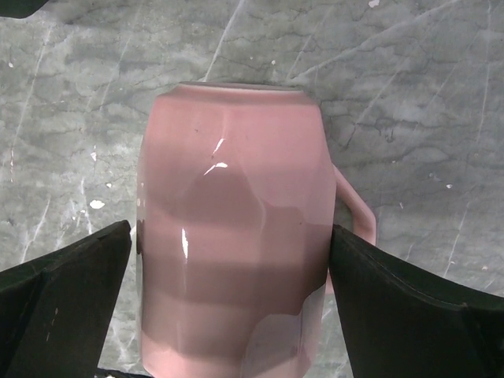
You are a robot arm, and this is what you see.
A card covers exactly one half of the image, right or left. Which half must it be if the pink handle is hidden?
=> Right
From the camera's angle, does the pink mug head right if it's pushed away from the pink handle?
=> No
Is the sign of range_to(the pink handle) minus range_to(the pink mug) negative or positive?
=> Positive
